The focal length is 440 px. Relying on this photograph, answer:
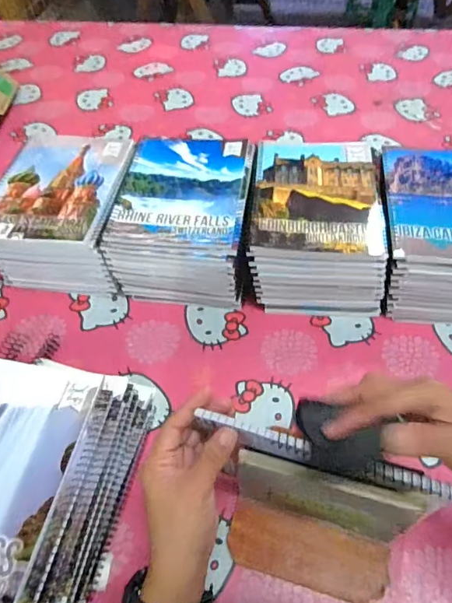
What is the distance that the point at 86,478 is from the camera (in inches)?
15.50

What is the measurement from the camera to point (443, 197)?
0.517 meters

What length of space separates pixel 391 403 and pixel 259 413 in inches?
8.50

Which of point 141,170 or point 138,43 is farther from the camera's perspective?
point 138,43

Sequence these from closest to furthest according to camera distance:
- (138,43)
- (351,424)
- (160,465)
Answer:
(351,424) → (160,465) → (138,43)

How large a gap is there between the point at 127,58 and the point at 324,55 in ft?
1.450

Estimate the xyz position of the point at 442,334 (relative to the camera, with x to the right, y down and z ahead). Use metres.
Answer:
(0.272, 0.041, 0.542)

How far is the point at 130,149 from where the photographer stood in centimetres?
60.4

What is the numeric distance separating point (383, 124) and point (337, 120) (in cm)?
8.7

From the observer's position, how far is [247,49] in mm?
1023

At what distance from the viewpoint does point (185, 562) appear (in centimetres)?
31.6

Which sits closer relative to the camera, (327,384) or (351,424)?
(351,424)

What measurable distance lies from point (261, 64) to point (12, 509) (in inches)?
37.88

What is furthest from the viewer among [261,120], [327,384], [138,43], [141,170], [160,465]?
[138,43]

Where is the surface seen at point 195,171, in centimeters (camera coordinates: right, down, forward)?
(-3.8, -16.6, 57.3)

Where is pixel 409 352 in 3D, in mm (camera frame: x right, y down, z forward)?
(224, 63, 529)

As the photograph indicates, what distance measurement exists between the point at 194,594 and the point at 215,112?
31.43 inches

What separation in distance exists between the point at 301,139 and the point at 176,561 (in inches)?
27.86

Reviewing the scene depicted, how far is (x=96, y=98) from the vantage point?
3.050 feet

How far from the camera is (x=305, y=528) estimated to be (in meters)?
0.416

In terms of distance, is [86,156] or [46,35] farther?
[46,35]

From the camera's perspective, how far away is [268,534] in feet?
1.362

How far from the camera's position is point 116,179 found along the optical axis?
57.0 cm
